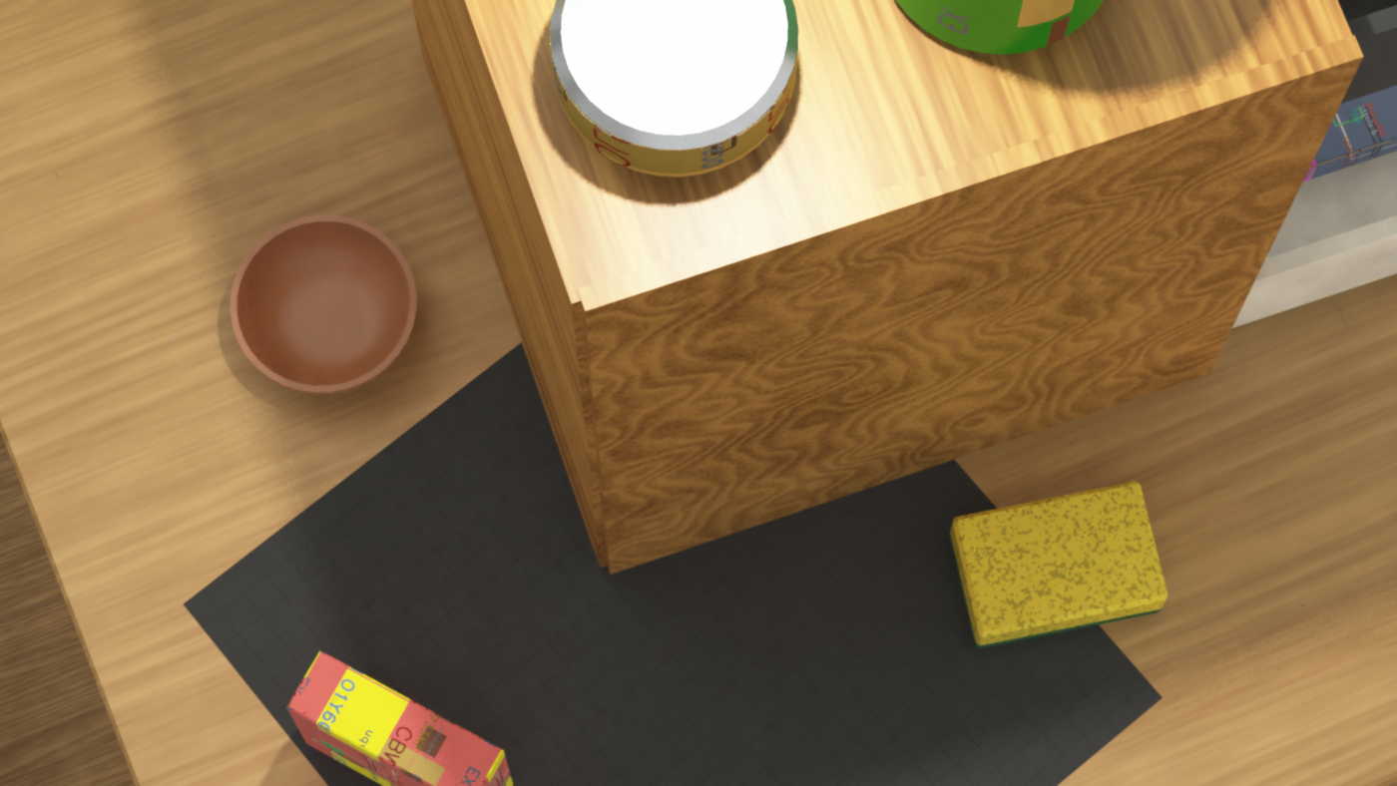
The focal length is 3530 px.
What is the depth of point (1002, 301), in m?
1.373
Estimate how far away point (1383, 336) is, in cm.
160.7
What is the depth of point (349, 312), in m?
1.606
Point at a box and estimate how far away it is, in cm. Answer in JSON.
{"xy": [389, 732], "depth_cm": 147.1}
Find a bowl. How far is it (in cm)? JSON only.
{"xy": [323, 304], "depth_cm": 160.7}
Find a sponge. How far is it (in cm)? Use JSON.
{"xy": [1058, 565], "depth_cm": 154.9}
